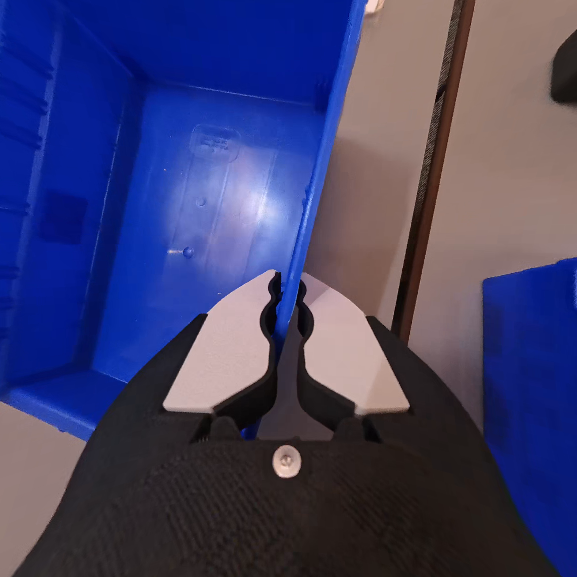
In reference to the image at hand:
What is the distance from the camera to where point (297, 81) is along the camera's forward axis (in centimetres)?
17.1

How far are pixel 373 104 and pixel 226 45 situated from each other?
0.397 feet

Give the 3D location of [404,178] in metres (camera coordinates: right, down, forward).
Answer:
(0.095, -0.090, 0.202)

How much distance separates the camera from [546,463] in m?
0.146

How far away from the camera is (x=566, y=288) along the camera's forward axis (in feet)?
0.438

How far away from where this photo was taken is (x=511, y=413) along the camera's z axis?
0.178m

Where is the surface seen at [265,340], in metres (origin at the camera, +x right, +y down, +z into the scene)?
(-0.008, 0.018, 0.083)

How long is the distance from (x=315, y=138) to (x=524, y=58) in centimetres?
20.2

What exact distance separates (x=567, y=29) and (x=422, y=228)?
7.83 inches

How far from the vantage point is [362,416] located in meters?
0.063

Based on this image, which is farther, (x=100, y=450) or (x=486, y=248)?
(x=486, y=248)

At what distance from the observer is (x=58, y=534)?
43mm

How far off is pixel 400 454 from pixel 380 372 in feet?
0.081

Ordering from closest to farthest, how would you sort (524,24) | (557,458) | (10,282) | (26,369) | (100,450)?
(100,450), (557,458), (10,282), (26,369), (524,24)

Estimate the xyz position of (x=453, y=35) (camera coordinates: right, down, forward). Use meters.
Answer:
(0.155, -0.238, 0.233)

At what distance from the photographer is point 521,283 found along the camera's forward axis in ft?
0.556

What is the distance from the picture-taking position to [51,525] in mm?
45

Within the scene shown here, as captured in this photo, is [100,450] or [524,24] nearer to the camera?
[100,450]

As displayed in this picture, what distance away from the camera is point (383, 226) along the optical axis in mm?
204

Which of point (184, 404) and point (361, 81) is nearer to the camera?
point (184, 404)

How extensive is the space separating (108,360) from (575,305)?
0.325 meters

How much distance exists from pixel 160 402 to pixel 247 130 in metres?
0.203

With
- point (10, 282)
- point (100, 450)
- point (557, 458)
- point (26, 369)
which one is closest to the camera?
point (100, 450)
